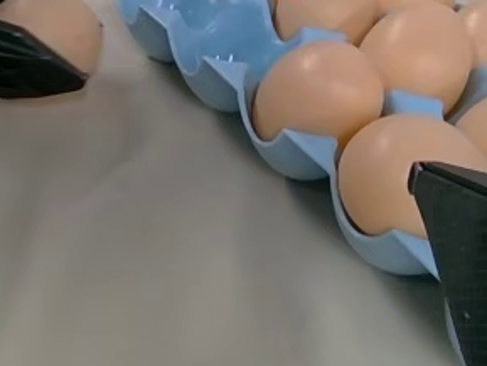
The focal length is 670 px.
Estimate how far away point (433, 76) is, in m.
0.246
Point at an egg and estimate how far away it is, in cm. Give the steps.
Location: (378, 159)
Edges: (354, 222), (449, 124)
Apparent size = √((449 − 354)² + (222 − 124)²) = 136 px
True size ≈ 4.2 cm
Depth = focal length × true size / apparent size = 670 × 4.2 / 136 = 20.7 cm
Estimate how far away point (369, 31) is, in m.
0.284
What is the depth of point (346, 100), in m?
0.221
